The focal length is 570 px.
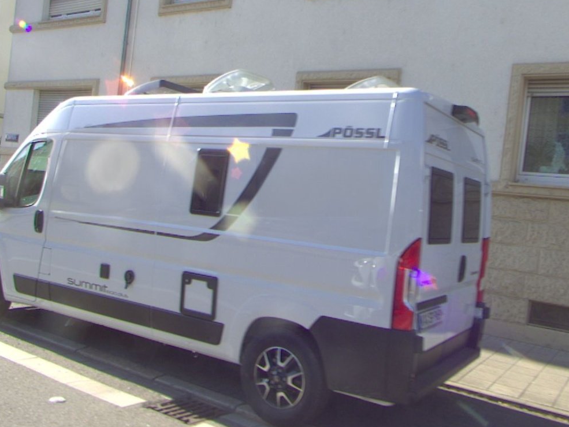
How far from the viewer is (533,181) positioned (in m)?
7.90

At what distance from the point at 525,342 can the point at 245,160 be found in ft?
17.0

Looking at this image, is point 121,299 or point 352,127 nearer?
point 352,127

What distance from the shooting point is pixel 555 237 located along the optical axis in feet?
24.7

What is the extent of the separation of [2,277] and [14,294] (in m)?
0.22

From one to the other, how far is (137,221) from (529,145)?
584 centimetres

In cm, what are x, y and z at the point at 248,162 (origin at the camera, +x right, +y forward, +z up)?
(-28, 447, 38)

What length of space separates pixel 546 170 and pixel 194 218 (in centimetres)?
549

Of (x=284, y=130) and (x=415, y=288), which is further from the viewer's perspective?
(x=284, y=130)

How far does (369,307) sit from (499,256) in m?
4.78

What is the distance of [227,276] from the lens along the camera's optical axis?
4.50m

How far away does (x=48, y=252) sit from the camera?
5739mm

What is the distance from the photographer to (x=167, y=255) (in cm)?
486

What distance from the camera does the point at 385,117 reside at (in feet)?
12.8

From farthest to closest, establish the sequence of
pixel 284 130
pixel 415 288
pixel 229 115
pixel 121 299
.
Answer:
pixel 121 299
pixel 229 115
pixel 284 130
pixel 415 288

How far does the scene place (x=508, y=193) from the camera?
789 cm

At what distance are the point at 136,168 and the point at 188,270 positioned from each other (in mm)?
1024

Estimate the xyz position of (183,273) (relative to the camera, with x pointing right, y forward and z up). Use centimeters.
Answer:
(-84, 477, -48)

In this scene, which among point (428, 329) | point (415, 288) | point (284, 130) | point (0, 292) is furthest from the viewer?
point (0, 292)

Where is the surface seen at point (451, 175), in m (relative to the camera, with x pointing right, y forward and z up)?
(1.21, 4.11, 0.27)

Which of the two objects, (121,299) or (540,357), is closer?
(121,299)

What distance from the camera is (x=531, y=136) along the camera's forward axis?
835 centimetres

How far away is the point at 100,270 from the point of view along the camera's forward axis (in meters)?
5.34
